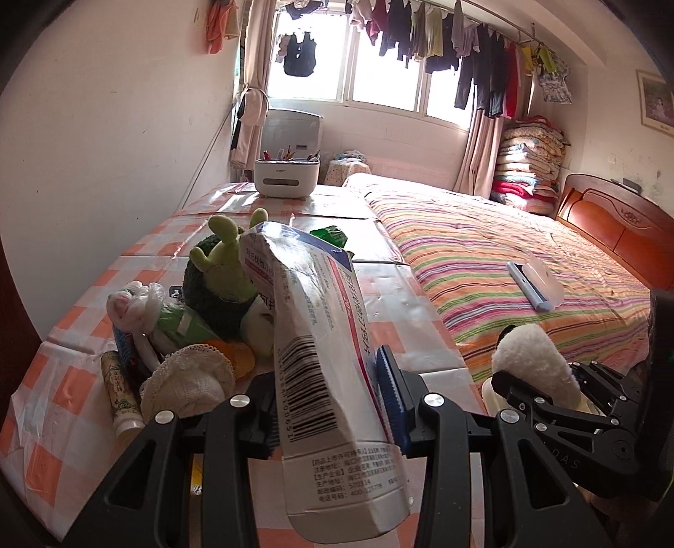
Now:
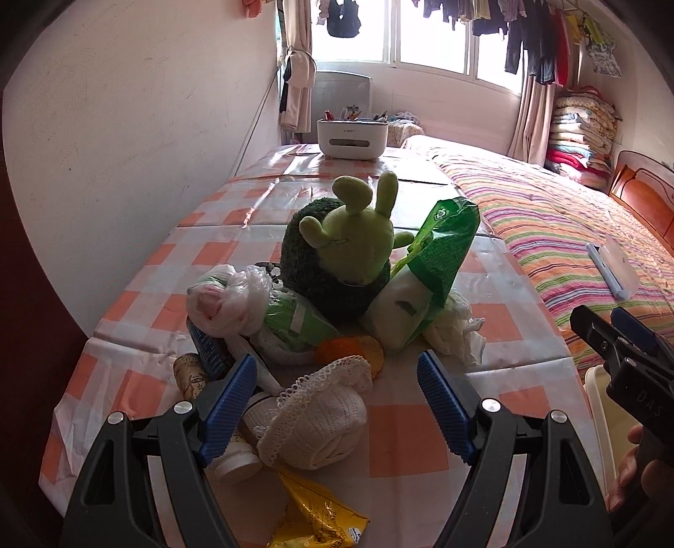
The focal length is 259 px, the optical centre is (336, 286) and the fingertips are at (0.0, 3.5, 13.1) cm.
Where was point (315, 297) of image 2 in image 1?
[202, 311]
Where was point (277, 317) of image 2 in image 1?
[167, 321]
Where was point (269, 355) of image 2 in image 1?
[161, 350]
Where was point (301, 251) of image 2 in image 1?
[194, 275]
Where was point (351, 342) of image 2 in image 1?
[222, 345]
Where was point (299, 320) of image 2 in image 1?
[185, 325]
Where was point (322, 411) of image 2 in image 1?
[181, 383]
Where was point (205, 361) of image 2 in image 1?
[121, 355]
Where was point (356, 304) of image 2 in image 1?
[234, 318]
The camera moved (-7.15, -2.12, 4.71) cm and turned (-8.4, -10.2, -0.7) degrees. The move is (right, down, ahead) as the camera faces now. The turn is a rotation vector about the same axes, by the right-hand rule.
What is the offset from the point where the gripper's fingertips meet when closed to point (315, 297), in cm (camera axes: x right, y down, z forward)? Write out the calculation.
Same point in image 1: (202, 311)
Lens distortion: too large to triangulate
Depth by eye ≈ 20.3 cm
Right of the camera = (x − centre x) × depth ÷ focal length = (315 − 336) × 20.3 ÷ 259 = -1.6 cm
Down from the camera = (y − centre y) × depth ÷ focal length = (297 − 286) × 20.3 ÷ 259 = 0.9 cm
Offset = (right, down, depth) − fingertips = (-1.6, 0.9, 20.3) − (0.0, 3.5, 13.1) = (-1.6, -2.6, 7.2) cm
Between the fingers? no
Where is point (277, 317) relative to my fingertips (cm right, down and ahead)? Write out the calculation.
Same point in image 1: (167, 321)
Lens distortion: too large to triangulate
Depth by eye ≈ 16.6 cm
Right of the camera = (x − centre x) × depth ÷ focal length = (277 − 336) × 16.6 ÷ 259 = -3.8 cm
Down from the camera = (y − centre y) × depth ÷ focal length = (317 − 286) × 16.6 ÷ 259 = 2.0 cm
Offset = (right, down, depth) − fingertips = (-3.8, 2.0, 16.6) − (0.0, 3.5, 13.1) = (-3.8, -1.5, 3.5) cm
Between the fingers? no
